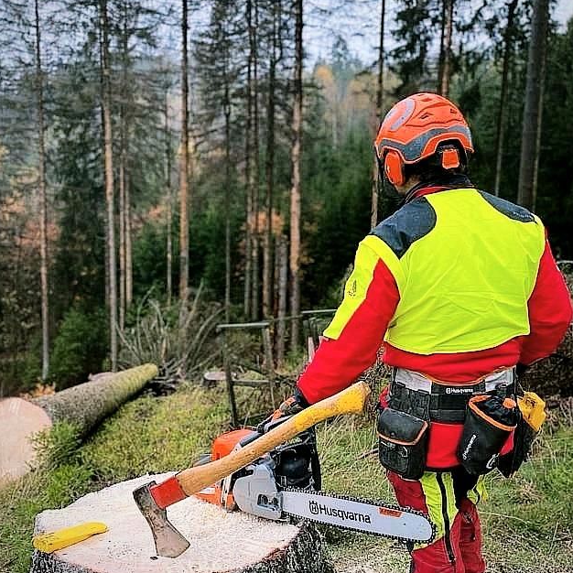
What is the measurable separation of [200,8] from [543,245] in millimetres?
15238

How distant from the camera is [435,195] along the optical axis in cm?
212

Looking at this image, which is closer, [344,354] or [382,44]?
[344,354]

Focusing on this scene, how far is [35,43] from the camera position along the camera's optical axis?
17675 millimetres

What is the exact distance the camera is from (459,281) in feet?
6.66

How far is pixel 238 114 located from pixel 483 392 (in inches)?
712

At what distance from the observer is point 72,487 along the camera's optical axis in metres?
4.85

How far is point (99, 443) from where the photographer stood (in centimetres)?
664

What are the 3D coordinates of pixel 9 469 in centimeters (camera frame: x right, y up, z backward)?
(-236, -156, -542)

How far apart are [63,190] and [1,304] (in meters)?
5.62

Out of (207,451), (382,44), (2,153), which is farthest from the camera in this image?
(2,153)

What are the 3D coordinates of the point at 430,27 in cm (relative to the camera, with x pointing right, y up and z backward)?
(333, 599, -1414)

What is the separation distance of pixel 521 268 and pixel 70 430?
4.54 m

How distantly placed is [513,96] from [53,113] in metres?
13.7

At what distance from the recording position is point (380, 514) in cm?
220

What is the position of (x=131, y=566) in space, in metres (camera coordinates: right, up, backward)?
(-0.57, -1.04, -2.36)

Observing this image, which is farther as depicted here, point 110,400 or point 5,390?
point 5,390

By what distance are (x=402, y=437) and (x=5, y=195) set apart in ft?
81.4

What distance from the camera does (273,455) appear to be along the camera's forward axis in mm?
2403

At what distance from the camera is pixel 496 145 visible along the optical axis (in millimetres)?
16880

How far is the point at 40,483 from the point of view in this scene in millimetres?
4995

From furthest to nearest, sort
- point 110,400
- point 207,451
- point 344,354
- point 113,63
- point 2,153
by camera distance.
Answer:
point 2,153 → point 113,63 → point 110,400 → point 207,451 → point 344,354
